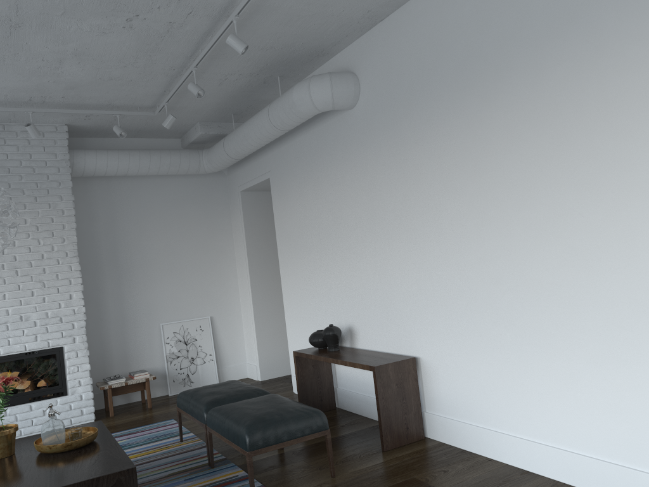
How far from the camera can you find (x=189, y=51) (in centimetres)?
454

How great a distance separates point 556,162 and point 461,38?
1102 mm

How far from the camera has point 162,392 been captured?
6936 millimetres

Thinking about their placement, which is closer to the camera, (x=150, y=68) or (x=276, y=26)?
(x=276, y=26)

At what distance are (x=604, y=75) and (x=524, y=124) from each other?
1.75 ft

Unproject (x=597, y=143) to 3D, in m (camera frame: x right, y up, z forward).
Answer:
(1.41, 0.51, 2.89)

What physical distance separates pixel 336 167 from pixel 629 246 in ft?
9.27

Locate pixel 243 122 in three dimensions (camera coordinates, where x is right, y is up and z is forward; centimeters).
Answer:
(-99, 148, 687)

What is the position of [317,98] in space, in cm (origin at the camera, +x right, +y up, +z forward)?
(-6, 120, 467)

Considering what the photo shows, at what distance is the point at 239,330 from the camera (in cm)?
750

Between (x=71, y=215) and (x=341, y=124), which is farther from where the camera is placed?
(x=71, y=215)

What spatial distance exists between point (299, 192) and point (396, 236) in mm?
1668

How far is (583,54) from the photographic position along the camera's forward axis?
2918 millimetres

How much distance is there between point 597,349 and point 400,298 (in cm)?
171

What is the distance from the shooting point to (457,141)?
376cm

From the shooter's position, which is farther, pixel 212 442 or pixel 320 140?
pixel 320 140

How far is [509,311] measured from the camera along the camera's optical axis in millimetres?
3493

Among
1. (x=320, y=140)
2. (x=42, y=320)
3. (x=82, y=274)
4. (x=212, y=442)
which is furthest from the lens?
(x=82, y=274)

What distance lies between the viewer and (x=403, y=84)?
166 inches

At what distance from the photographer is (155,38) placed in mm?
4229

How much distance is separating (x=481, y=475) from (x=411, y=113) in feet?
8.24

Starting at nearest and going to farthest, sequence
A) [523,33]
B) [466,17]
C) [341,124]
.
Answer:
1. [523,33]
2. [466,17]
3. [341,124]

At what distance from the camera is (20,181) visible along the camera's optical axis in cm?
586
